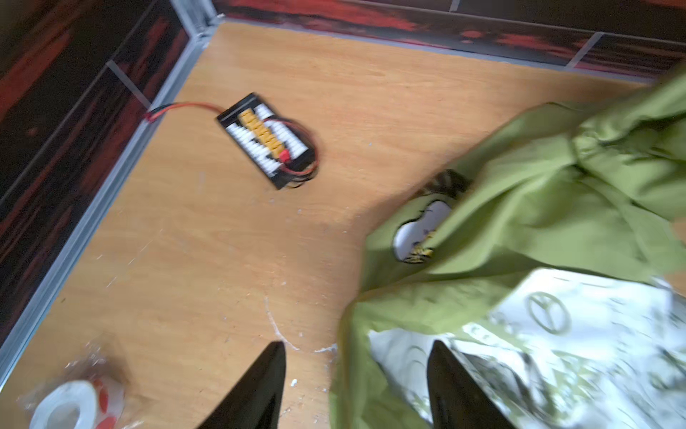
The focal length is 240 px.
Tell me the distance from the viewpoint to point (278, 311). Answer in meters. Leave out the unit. 0.266
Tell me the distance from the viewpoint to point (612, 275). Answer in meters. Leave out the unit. 0.198
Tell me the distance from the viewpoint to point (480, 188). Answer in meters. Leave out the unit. 0.242
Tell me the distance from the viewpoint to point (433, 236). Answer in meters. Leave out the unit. 0.225
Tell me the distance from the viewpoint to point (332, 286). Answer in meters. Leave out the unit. 0.276
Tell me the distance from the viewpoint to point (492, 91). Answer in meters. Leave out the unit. 0.383
